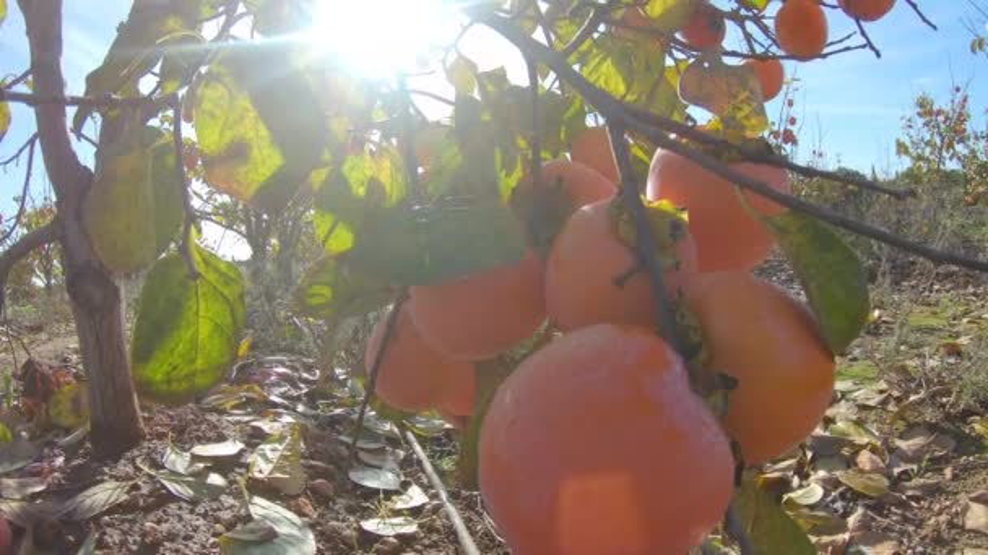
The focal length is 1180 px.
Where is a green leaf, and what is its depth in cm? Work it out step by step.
Pixel: (439, 240)
Endpoints: (348, 255), (520, 229)
Span in the image = √((520 - 348)² + (255 - 229)²) = 174 px
Physical span ≈ 8.2 cm
Depth = focal length × physical span / span in the image = 1180 × 8.2 / 174 = 55.6 cm
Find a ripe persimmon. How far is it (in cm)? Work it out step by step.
Pixel: (762, 361)
Endpoints: (728, 273), (797, 443)
Span in the image = √((797 - 728)² + (443 - 273)²) = 183 px
Physical span ≈ 7.4 cm
Depth = focal length × physical span / span in the image = 1180 × 7.4 / 183 = 47.7 cm
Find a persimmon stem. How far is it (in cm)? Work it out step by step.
Pixel: (644, 239)
Endpoints: (611, 122), (676, 351)
Span in the image = √((676 - 611)² + (351 - 122)²) = 238 px
Physical span ≈ 9.5 cm
Depth = focal length × physical span / span in the image = 1180 × 9.5 / 238 = 47.1 cm
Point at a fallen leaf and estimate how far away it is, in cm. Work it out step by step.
Pixel: (91, 502)
Endpoints: (52, 515), (132, 482)
Span in the image = √((132 - 52)² + (515 - 482)²) = 87 px
Physical span ≈ 9.7 cm
Depth = focal length × physical span / span in the image = 1180 × 9.7 / 87 = 131.6 cm
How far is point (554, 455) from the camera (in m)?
0.424
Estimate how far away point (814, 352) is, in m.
0.482
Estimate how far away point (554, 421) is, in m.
0.428
